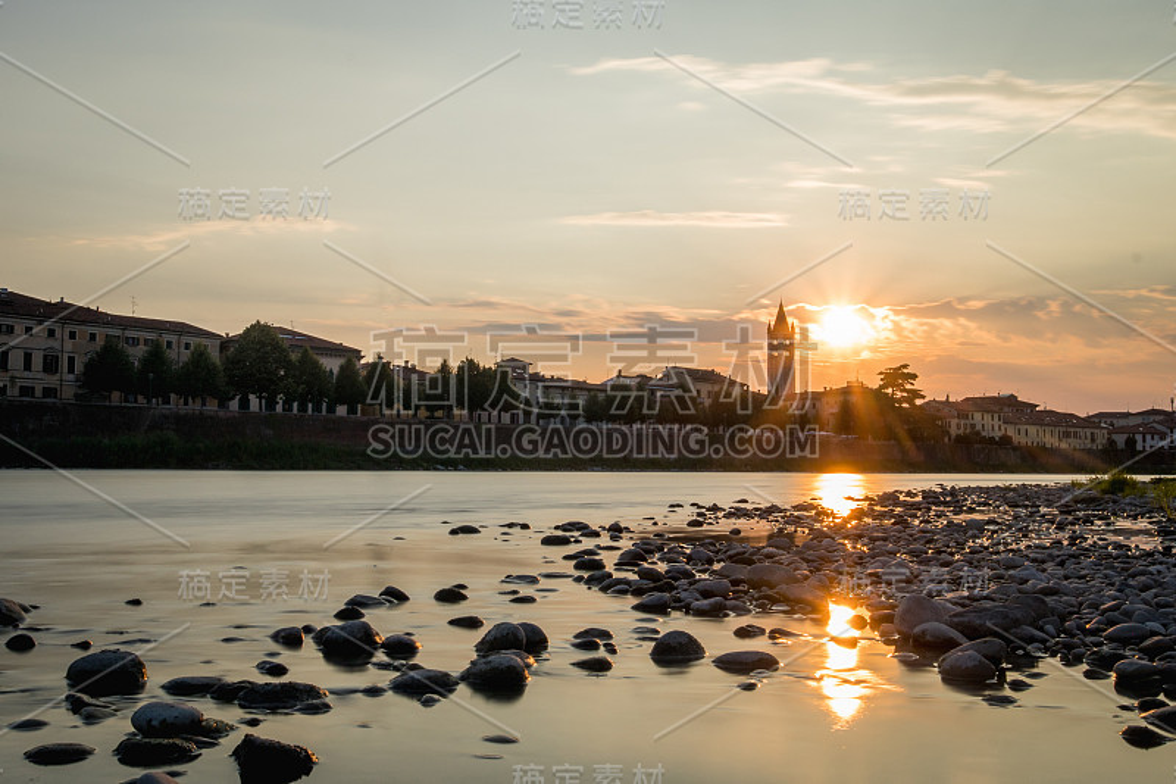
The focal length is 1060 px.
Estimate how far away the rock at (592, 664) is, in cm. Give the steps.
Edges: (571, 664), (613, 664)
Real size ~ 38.1 cm
Apparent size = 613 - 571 = 42 px
Depth = focal length * real size / apparent size = 1060 * 38.1 / 42 = 961.6 cm
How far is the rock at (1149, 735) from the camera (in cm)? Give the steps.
Edges: (1119, 735), (1172, 739)
Real size ~ 37.9 cm
Apparent size = sqrt((1172 - 1119)**2 + (739 - 735)**2) = 53 px
Depth = focal length * real size / apparent size = 1060 * 37.9 / 53 = 758.0 cm
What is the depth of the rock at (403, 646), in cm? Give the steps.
Edges: (380, 646), (421, 646)
Real size ~ 39.8 cm
Apparent size = 421 - 380 = 41 px
Depth = focal length * real size / apparent size = 1060 * 39.8 / 41 = 1029.0 cm
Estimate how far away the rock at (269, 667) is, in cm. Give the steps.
Edges: (255, 664), (288, 672)
Real size ~ 29.7 cm
Apparent size = sqrt((288 - 255)**2 + (672 - 664)**2) = 34 px
Depth = focal length * real size / apparent size = 1060 * 29.7 / 34 = 925.9 cm
